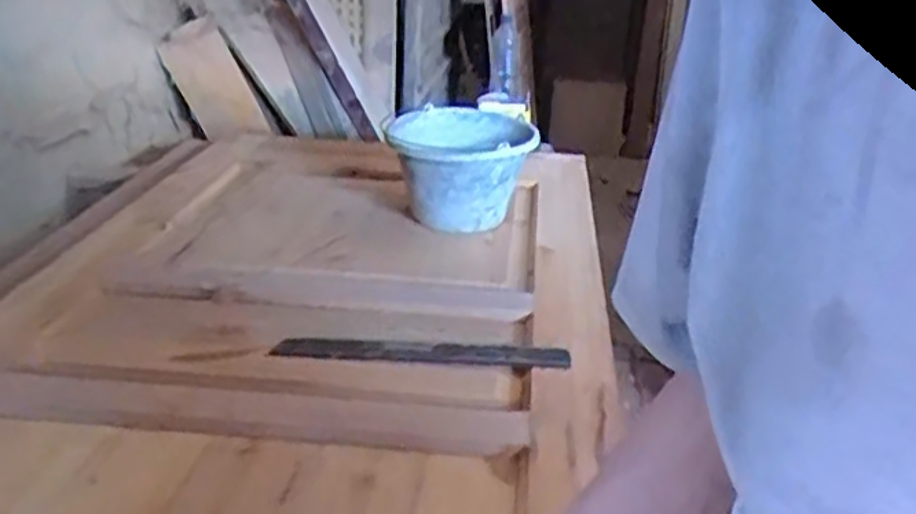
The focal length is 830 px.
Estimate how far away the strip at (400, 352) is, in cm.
104.0
